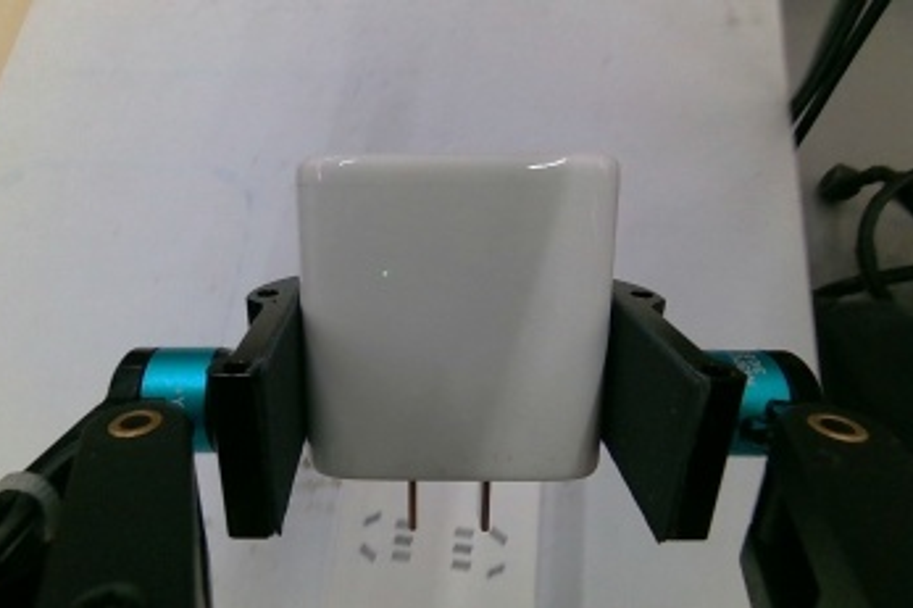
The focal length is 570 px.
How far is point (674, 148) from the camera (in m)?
0.34
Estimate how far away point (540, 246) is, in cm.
8.9
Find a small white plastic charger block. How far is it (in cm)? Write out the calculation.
Pixel: (456, 246)
Edges: (457, 159), (457, 480)
Size in pixels = 480 - 159 = 321 px
Physical size ≈ 5.3 cm
Depth = focal length × physical size / size in pixels = 570 × 5.3 / 321 = 9.4 cm
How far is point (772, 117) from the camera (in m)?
0.34
